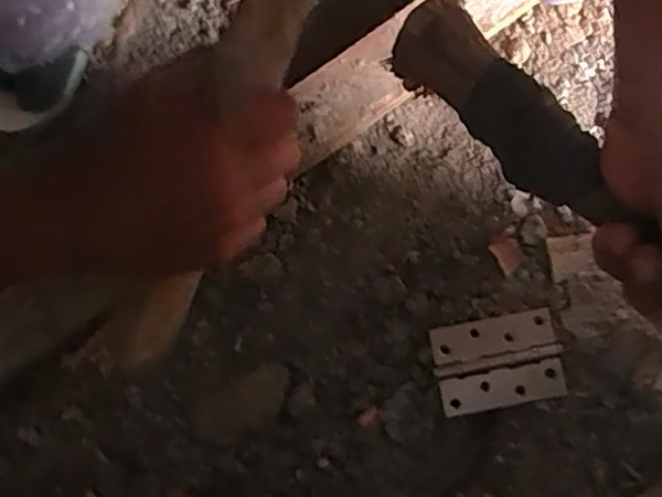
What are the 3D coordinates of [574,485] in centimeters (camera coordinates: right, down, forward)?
(19.2, 18.5, 51.3)

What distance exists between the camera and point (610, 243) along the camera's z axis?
260 millimetres

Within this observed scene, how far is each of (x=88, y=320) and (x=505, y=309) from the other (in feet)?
1.147

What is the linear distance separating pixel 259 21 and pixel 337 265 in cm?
28.2

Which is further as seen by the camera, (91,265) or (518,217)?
(91,265)

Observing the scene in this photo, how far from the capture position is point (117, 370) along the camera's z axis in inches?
23.27

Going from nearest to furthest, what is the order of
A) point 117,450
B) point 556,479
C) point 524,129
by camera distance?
1. point 524,129
2. point 556,479
3. point 117,450

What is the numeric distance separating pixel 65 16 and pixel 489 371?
41.1cm

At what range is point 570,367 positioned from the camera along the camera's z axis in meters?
0.514

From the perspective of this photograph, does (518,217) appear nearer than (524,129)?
No

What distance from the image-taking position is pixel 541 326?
20.67 inches

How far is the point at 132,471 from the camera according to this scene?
1.926 ft

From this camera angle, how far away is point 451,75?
0.282m

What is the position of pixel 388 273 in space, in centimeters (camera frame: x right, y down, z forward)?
(5.2, 2.0, 56.4)

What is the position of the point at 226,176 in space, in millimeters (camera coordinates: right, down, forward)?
(-47, -35, 319)

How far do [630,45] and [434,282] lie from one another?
0.342 metres

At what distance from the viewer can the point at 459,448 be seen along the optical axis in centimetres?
54.3

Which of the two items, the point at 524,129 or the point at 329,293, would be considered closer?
the point at 524,129

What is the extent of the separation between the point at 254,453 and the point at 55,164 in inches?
12.06

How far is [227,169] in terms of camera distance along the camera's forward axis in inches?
12.50

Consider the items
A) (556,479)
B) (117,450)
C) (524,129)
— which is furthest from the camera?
(117,450)

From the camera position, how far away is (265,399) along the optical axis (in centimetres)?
57.0

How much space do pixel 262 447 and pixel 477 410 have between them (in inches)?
6.92
